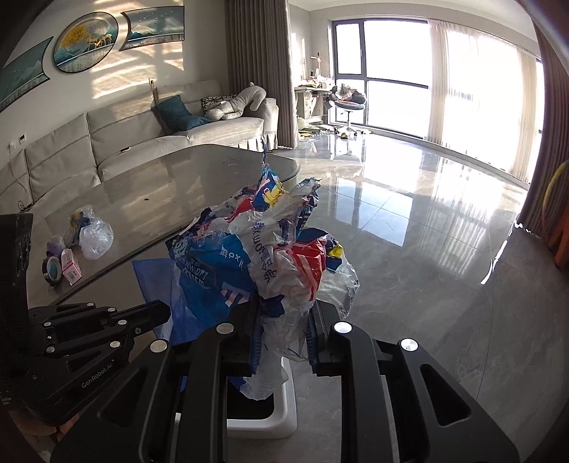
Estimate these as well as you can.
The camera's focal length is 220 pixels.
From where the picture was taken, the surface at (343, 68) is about 293.2 centimetres away.
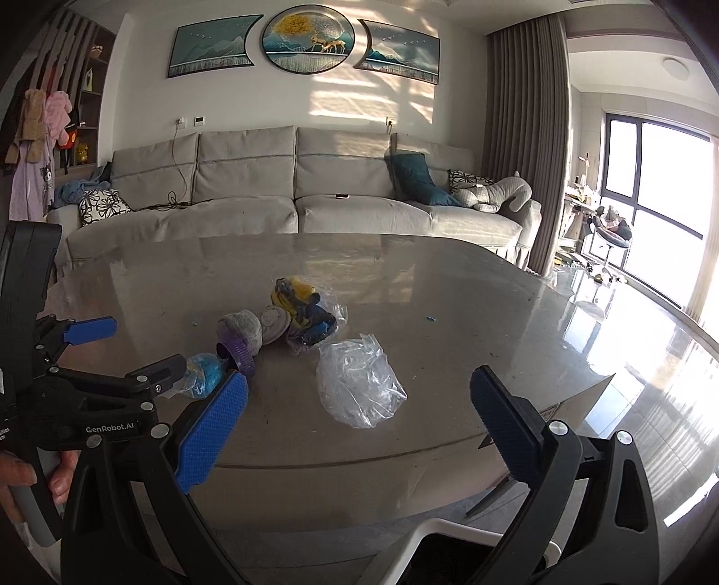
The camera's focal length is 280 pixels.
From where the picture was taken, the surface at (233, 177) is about 162.4 centimetres away.
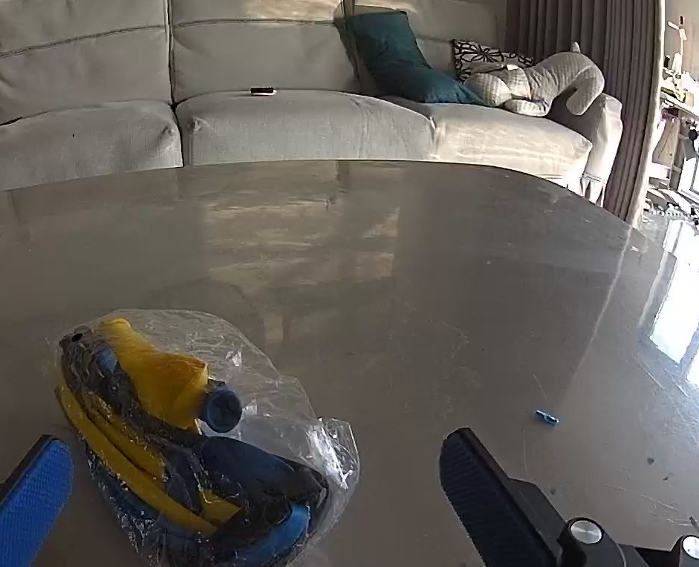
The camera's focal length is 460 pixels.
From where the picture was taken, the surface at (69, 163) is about 96.8 centimetres away.
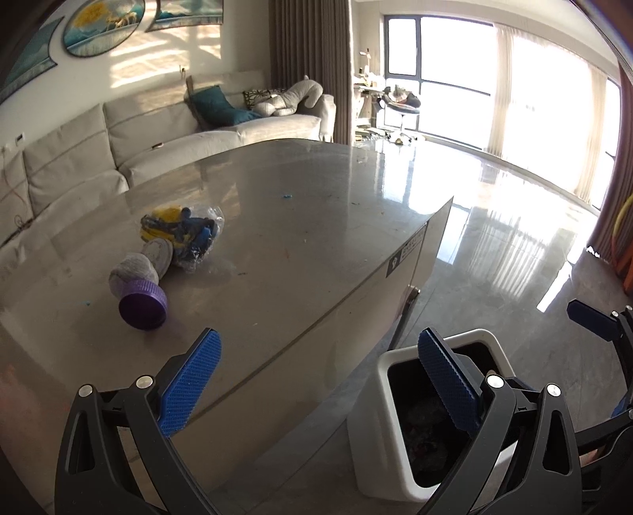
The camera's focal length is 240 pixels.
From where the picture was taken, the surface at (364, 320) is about 29.7 centimetres away.
